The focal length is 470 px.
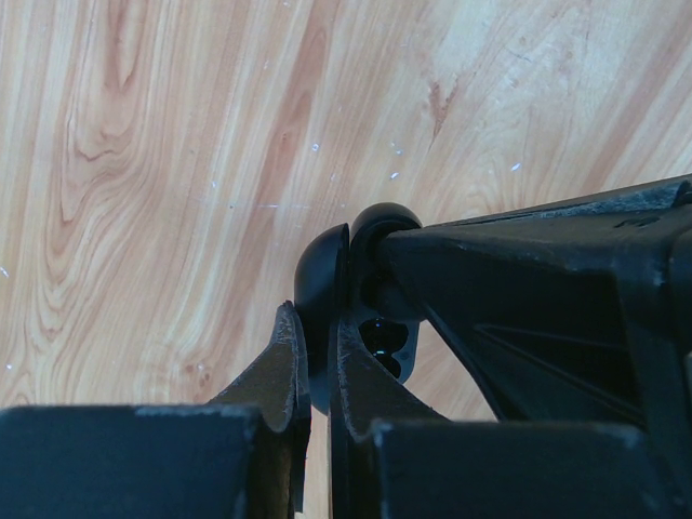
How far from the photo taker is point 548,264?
0.079 metres

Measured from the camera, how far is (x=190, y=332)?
0.855 feet

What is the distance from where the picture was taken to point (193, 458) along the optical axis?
31mm

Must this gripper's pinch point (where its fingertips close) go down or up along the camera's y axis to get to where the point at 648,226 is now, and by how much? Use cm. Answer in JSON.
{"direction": "up", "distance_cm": 2.4}

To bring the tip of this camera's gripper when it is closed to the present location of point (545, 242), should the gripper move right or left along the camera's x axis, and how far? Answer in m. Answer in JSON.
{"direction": "right", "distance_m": 0.042}

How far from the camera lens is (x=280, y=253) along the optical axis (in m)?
0.241

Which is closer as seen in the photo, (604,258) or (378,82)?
(604,258)

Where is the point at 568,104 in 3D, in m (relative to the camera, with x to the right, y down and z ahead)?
(0.096, -0.067, 0.205)

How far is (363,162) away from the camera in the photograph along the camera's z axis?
0.736 ft

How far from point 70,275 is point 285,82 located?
16.7 cm

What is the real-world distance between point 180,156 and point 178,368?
0.397 ft

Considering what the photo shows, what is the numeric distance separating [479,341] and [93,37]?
240mm

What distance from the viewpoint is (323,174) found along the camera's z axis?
0.229m

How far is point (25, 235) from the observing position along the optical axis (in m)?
0.263

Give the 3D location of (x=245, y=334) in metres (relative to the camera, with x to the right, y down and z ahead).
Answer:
(-0.055, 0.041, 0.255)

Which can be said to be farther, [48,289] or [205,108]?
[48,289]

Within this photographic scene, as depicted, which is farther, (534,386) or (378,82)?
(378,82)

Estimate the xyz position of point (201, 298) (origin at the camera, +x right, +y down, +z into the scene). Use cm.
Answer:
(-8.0, 2.2, 25.5)

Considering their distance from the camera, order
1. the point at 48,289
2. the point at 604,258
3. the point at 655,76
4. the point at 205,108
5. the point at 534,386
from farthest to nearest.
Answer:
the point at 48,289 > the point at 205,108 > the point at 655,76 > the point at 534,386 > the point at 604,258

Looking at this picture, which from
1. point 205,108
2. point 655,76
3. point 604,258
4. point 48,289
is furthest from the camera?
point 48,289

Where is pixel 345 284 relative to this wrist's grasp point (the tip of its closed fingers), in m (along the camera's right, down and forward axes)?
(0.008, -0.012, -0.017)

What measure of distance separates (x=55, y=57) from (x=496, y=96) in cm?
22.2

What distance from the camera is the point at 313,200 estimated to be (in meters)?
0.232

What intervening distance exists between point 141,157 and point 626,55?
23.0cm

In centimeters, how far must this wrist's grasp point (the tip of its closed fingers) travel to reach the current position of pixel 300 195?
9.9

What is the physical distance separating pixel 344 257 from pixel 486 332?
0.149 ft

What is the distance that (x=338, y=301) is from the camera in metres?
0.128
